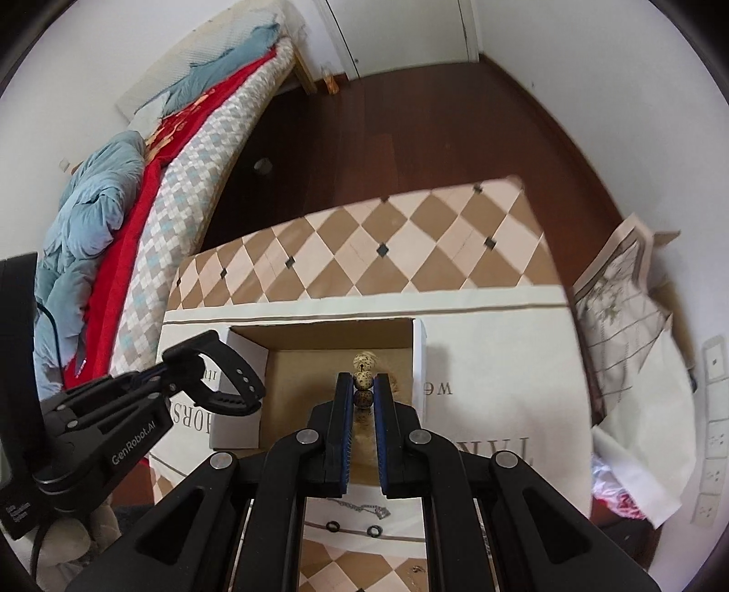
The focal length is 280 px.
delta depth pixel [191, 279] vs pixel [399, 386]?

15.8cm.

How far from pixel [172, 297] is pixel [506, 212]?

52.1cm.

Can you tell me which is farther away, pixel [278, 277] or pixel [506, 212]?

Pixel [278, 277].

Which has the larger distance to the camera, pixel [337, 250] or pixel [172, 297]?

Pixel [172, 297].

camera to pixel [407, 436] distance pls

7.9cm.

